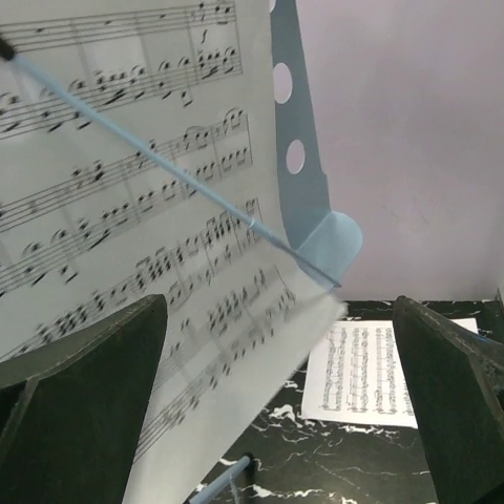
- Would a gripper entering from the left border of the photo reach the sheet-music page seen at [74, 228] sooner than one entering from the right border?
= yes
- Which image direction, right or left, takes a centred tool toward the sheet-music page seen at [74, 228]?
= left
